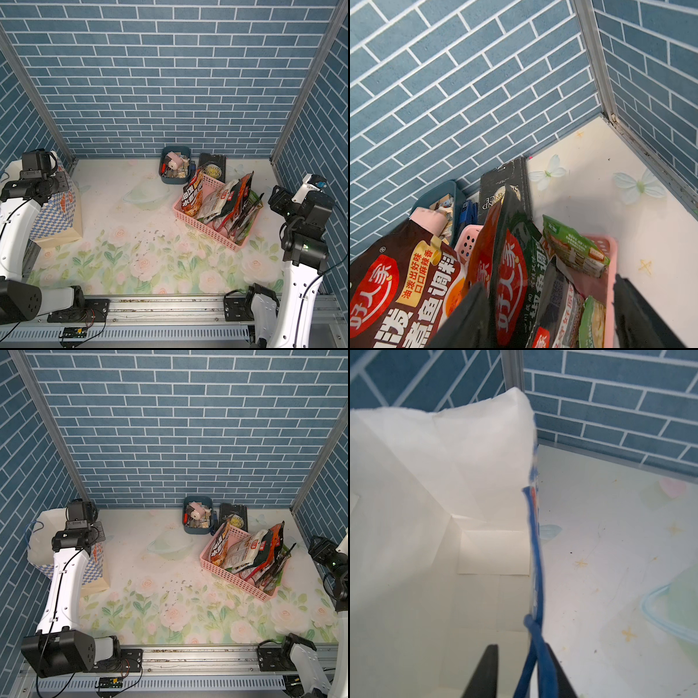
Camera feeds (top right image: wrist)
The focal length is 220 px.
gripper has to go right for the pink basket at column 611, row 266? yes
Determine if the black-and-red packet at column 513, row 283 is positioned left of the end effector. yes
Along the approach direction, how far is the pink basket at column 611, row 266 past the fingertips? A rough figure will do. 17 cm
